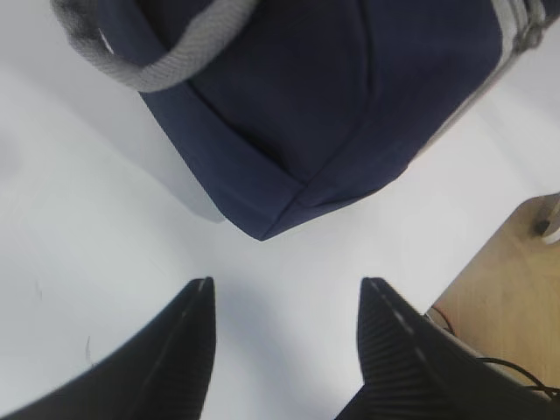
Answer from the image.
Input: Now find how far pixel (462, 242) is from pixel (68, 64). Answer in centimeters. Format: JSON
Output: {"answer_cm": 32.9}
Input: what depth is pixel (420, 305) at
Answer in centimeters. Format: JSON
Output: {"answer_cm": 34.6}
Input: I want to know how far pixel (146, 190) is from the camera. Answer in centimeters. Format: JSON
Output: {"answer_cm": 29.5}
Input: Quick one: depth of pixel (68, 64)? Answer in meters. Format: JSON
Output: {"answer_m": 0.288}
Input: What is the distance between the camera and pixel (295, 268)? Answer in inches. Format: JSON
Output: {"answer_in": 12.6}
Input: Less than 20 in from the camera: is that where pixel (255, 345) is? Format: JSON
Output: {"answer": true}
